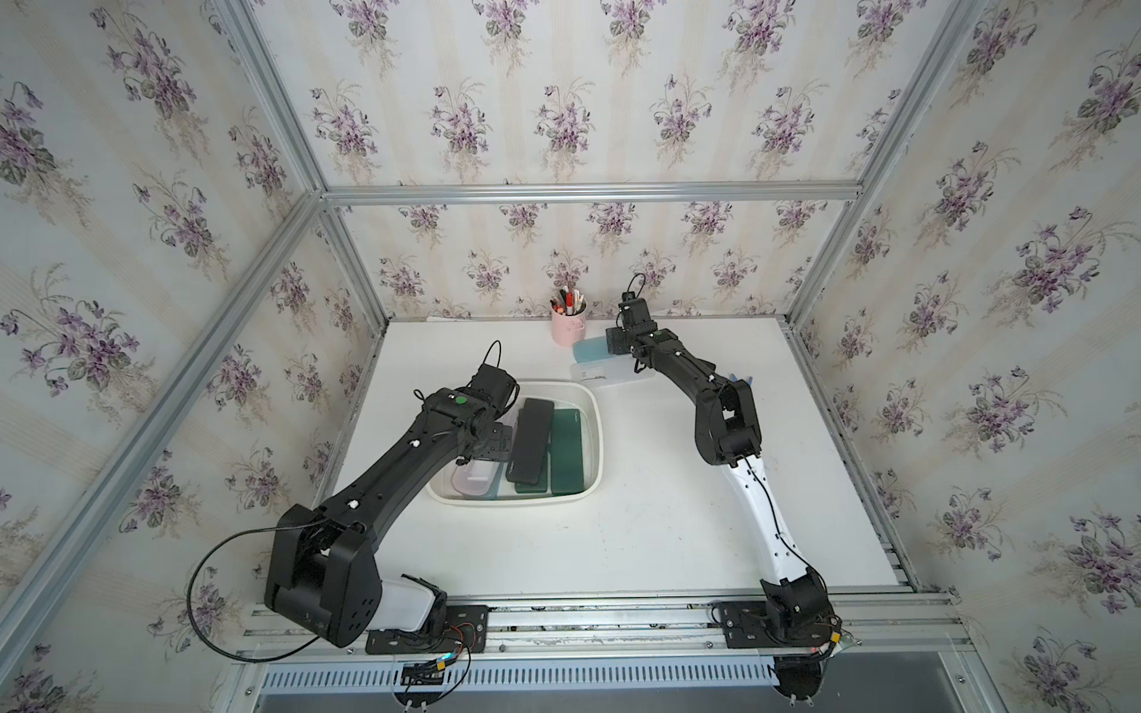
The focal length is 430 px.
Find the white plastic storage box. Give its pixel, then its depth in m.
(555, 427), 0.993 m
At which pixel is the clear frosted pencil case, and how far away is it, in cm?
(472, 479), 87.0 cm
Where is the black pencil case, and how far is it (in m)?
(530, 435), 0.961 m
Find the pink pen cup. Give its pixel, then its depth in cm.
(567, 330), 111.6 cm
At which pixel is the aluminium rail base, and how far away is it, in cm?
(550, 643), 73.5 cm
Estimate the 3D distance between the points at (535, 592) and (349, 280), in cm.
86.9
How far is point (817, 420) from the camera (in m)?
1.040
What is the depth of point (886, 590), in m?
0.821
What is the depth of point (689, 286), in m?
1.207
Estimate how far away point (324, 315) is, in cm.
100.8
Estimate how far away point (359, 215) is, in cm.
101.4
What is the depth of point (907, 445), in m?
0.890
